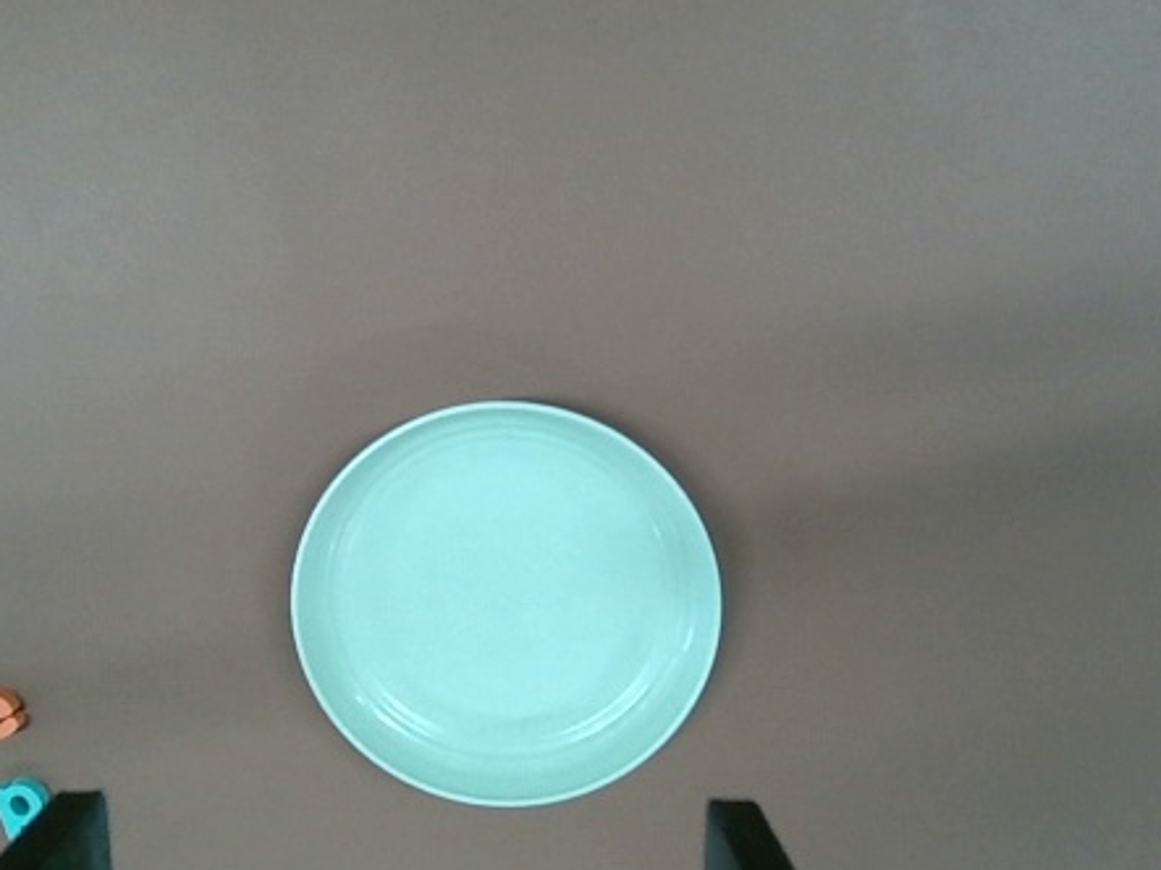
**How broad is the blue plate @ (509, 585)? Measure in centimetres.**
About 19.7 centimetres across.

